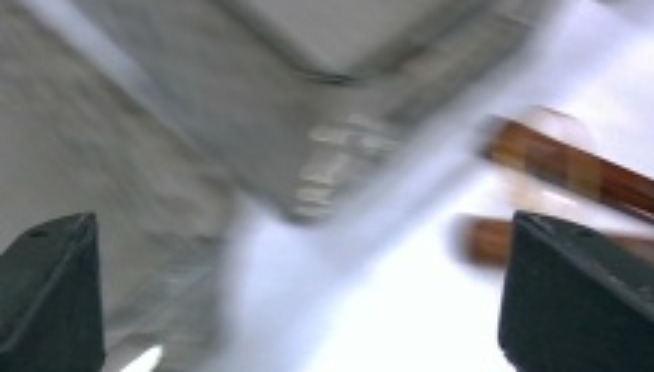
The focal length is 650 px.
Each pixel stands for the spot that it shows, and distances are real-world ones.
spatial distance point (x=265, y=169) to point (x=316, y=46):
8.2 centimetres
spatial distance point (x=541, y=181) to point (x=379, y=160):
6.5 centimetres
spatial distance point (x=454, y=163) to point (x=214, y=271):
13.4 centimetres
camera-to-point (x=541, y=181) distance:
25.9 centimetres
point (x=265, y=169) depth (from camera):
21.9 centimetres
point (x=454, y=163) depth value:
25.8 centimetres
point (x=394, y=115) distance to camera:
21.7 centimetres
